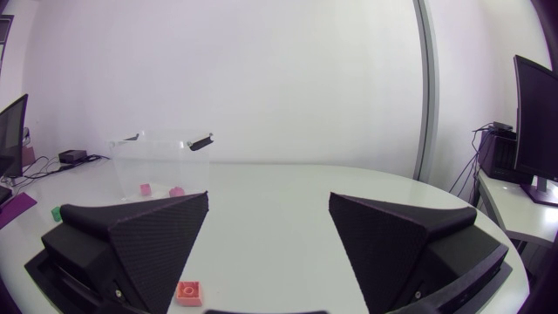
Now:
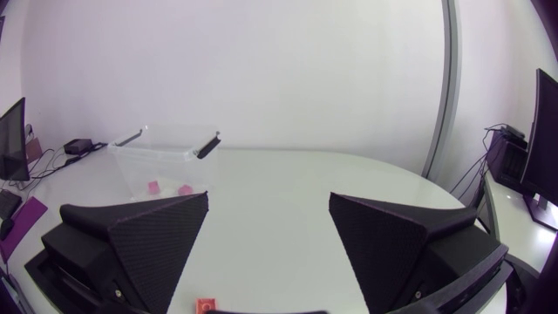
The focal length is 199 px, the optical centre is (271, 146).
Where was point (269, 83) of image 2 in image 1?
[260, 98]
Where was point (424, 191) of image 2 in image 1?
[418, 194]
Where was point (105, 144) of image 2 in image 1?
[100, 156]
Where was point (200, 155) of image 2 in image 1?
[193, 147]
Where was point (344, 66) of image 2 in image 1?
[330, 81]
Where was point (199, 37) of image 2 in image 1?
[196, 55]
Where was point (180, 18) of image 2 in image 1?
[179, 37]
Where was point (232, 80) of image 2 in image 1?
[225, 96]
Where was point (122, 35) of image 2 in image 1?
[125, 50]
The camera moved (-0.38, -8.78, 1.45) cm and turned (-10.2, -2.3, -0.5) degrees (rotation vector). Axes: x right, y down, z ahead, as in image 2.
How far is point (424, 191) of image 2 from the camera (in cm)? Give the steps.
Same point in image 1: (418, 194)
Lens distortion: too large to triangulate
Estimated depth ≈ 48.8 cm
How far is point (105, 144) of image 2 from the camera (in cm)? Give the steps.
Same point in image 1: (100, 156)
Lens distortion: too large to triangulate
Estimated depth ≈ 84.3 cm
